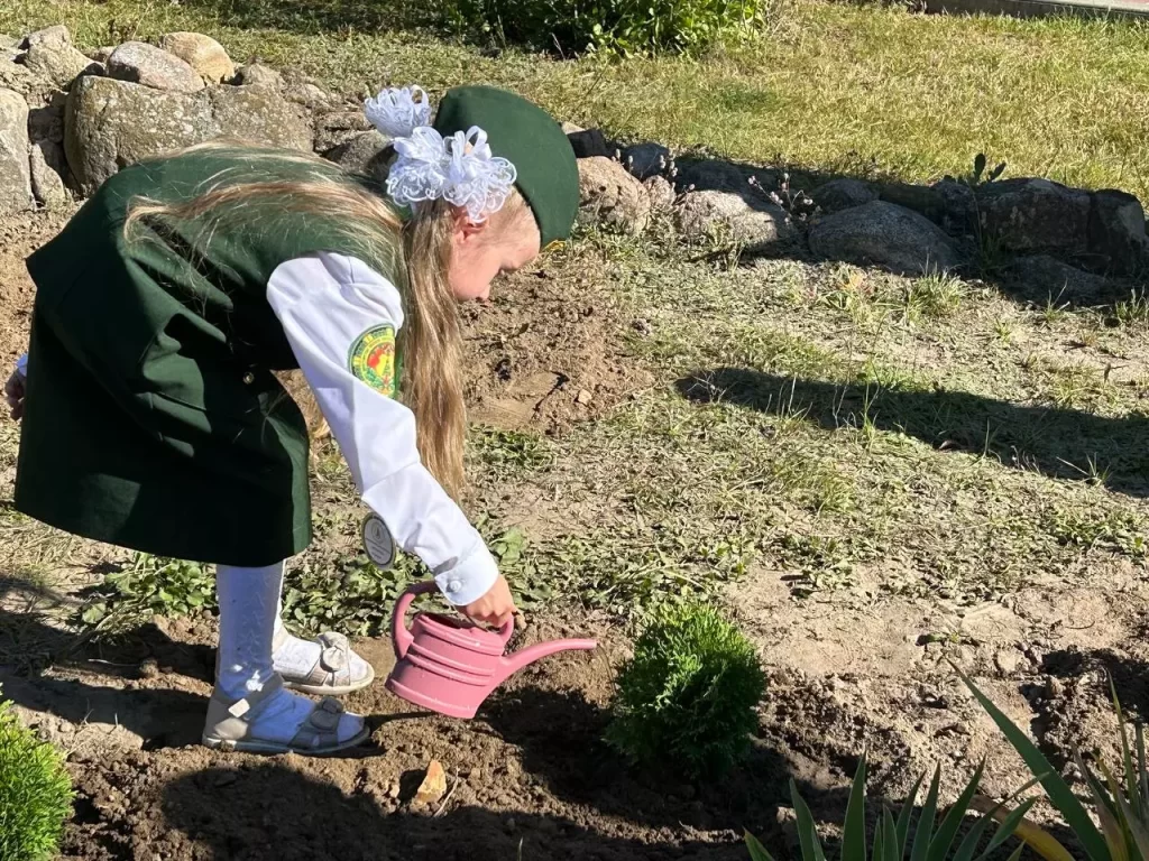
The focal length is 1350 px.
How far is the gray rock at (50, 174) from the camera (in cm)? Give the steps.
Opposite edges: (39, 141), (54, 207)
True size ≈ 27.9 cm
Apparent size = √((54 - 39)² + (207 - 141)²) = 68 px
Depth = focal length · true size / apparent size = 1350 · 27.9 / 68 = 553.9 cm
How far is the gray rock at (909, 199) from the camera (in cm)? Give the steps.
Opposite edges: (880, 184), (946, 212)
True size ≈ 32.8 cm
Apparent size = √((946 - 880)² + (212 - 184)²) = 72 px
Depth = focal length · true size / apparent size = 1350 · 32.8 / 72 = 615.0 cm
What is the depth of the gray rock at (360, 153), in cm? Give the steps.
Opposite edges: (327, 152), (386, 178)
True size ≈ 26.9 cm
Apparent size = √((386 - 327)² + (178 - 152)²) = 64 px
Depth = focal length · true size / apparent size = 1350 · 26.9 / 64 = 567.4 cm
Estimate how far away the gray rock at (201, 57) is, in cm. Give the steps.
Opposite edges: (169, 32), (231, 79)
True size ≈ 37.6 cm
Apparent size = √((231 - 169)² + (79 - 32)²) = 78 px
Depth = focal length · true size / apparent size = 1350 · 37.6 / 78 = 650.8 cm
